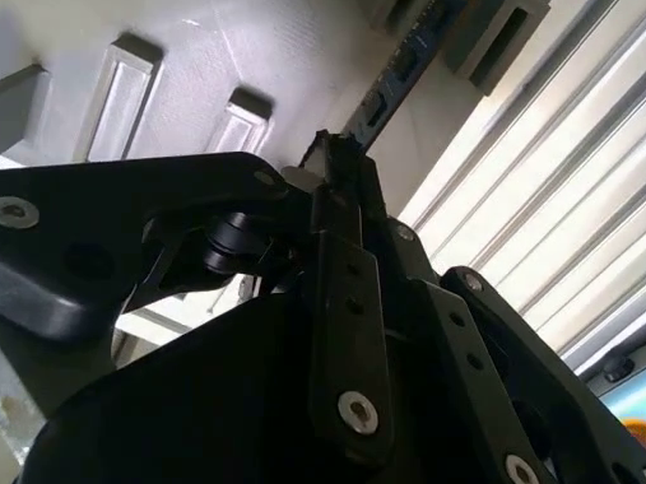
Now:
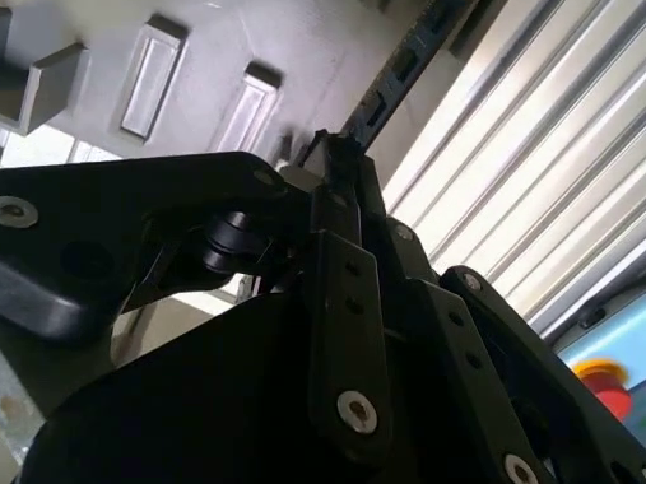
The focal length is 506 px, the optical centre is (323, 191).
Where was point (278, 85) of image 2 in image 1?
[268, 116]
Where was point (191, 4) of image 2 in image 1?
[166, 20]
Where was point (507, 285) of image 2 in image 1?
hidden
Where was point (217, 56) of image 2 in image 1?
[197, 81]
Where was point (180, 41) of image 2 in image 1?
[153, 65]
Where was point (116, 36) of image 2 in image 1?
[80, 57]
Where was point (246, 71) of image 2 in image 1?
[231, 99]
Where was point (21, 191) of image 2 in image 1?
on the gripper
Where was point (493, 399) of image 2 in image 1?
on the gripper
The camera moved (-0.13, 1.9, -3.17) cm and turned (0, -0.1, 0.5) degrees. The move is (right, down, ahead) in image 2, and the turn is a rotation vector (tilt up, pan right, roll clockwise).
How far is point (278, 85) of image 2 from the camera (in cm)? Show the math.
Same point in image 1: (268, 116)
Lens distortion: small
With the camera's turn undone = (268, 116) rotated by (0, 0.1, -0.5) degrees = (268, 116)
Parallax in y = 116 - 85 = 31 px
Pixels from centre = 116 - 191 = -75 px
Depth = (focal length * move down - pixels from centre * move ahead) / parallax = (506 * 1.9 - (-75) * (-3.17)) / 31 = (961.4 - 237.75) / 31 = 723.65 / 31 = 23.3 cm
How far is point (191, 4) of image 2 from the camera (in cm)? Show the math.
Same point in image 1: (166, 20)
Lens distortion: small
With the camera's turn undone = (166, 20) rotated by (0, 0.1, -0.5) degrees = (165, 21)
Parallax in x = 165 - 191 = -26 px
Pixels from centre = 165 - 323 = -158 px
Depth = (focal length * move right - pixels from centre * move ahead) / parallax = (506 * (-0.13) - (-158) * (-3.17)) / (-26) = (-65.78 - 500.86) / (-26) = -566.64 / (-26) = 21.8 cm
